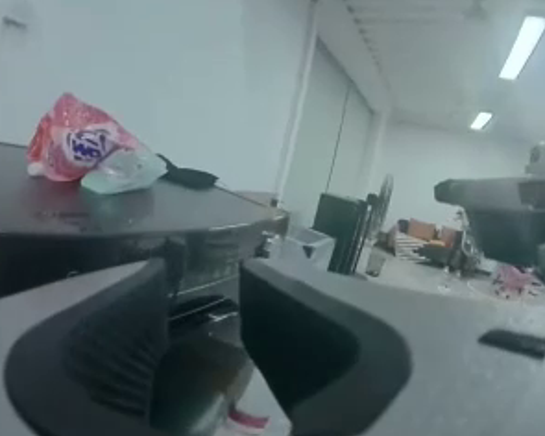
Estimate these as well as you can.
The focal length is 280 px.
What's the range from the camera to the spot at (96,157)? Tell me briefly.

The spot at (96,157) is at a depth of 393 millimetres.

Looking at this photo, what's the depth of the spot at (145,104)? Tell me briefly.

The spot at (145,104) is at a depth of 1022 millimetres.

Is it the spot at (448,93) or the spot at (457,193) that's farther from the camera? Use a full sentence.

Between the spot at (448,93) and the spot at (457,193), the one lying at greater depth is the spot at (448,93).

